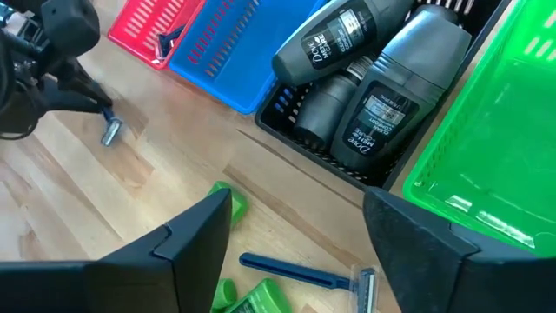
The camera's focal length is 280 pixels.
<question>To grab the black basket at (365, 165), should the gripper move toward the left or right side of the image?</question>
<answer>right</answer>
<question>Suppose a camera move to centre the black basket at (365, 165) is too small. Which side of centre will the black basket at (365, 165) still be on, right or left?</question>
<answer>right</answer>
